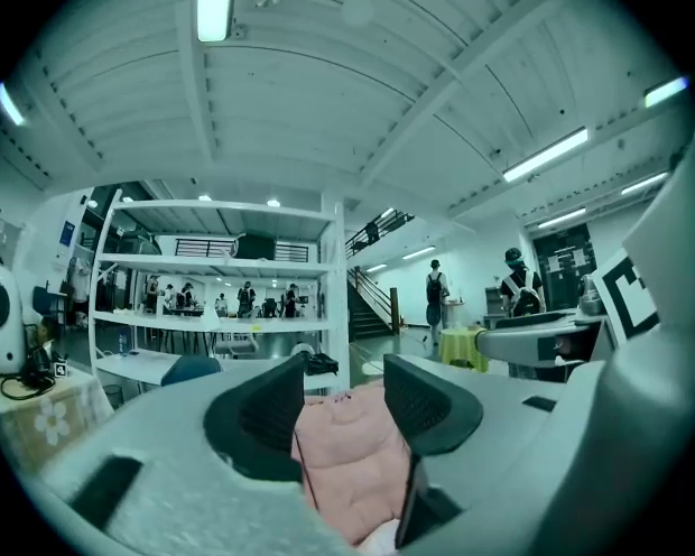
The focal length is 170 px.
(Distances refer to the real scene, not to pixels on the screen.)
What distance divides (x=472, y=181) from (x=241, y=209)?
303.7cm

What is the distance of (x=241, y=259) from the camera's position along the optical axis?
3.202 ft

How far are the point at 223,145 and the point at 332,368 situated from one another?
8.139ft

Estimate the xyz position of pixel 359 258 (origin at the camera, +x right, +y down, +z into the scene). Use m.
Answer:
(0.362, -0.603, 5.142)

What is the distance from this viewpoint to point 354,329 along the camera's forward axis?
3.737 meters

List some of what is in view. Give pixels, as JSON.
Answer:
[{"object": "chair", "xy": [350, 461]}]

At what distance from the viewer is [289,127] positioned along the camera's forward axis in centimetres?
128.4

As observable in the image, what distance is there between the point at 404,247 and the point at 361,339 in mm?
2860

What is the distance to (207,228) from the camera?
4.087ft

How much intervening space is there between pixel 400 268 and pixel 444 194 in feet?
9.188

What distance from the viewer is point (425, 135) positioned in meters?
1.381

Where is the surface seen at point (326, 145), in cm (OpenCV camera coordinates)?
(-22.4, -146.8, 156.4)

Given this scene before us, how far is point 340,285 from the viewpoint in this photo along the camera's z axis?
62.86 inches

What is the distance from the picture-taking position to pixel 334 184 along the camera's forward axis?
1973mm

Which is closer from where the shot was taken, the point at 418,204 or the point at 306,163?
the point at 306,163

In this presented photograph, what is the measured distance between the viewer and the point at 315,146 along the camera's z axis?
1.564 metres

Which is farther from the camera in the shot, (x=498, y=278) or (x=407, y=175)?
(x=498, y=278)

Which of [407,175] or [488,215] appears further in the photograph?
[488,215]
